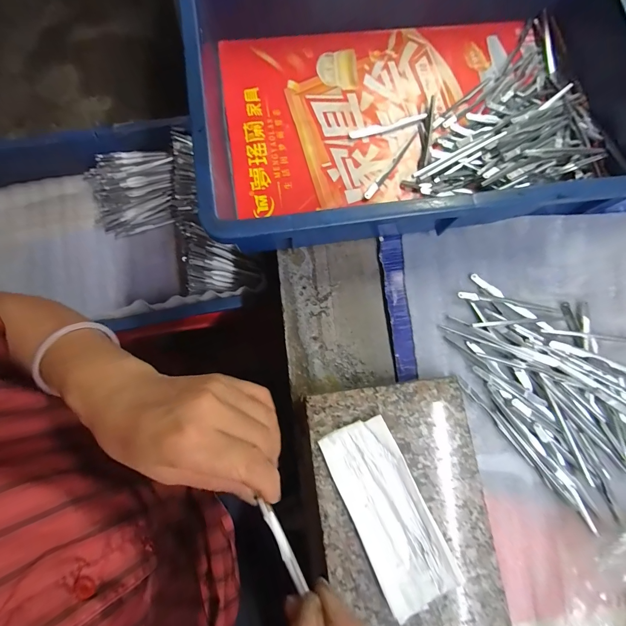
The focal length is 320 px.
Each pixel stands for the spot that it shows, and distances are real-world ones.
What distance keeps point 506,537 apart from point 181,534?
29.6cm

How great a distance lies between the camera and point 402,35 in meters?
0.372

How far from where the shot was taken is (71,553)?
0.195 metres

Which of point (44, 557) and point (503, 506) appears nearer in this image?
point (44, 557)

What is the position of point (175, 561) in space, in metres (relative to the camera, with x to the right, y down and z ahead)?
(-0.127, 0.229, 0.291)

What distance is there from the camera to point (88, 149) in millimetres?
461

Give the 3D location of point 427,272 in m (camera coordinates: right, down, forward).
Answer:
(0.115, -0.041, 0.319)

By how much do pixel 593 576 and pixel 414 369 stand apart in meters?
0.214

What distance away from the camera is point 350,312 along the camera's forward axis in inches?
12.21

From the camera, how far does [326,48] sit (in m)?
0.365

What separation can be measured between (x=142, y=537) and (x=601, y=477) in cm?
39.5

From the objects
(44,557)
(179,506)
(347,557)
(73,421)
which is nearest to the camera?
(44,557)

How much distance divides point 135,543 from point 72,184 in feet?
1.704

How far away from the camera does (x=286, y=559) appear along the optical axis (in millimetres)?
189

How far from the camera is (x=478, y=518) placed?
0.250 m

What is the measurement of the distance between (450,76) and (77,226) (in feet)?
1.819

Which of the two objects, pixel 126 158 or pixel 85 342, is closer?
pixel 85 342

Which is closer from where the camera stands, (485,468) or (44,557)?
(44,557)

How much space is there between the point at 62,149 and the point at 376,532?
615 millimetres

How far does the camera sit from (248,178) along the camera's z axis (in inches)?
12.84

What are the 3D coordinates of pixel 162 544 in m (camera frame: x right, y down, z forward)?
(-0.135, 0.208, 0.285)

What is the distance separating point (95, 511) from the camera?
212 millimetres

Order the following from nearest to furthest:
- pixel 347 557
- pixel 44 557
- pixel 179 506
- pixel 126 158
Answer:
1. pixel 44 557
2. pixel 347 557
3. pixel 179 506
4. pixel 126 158
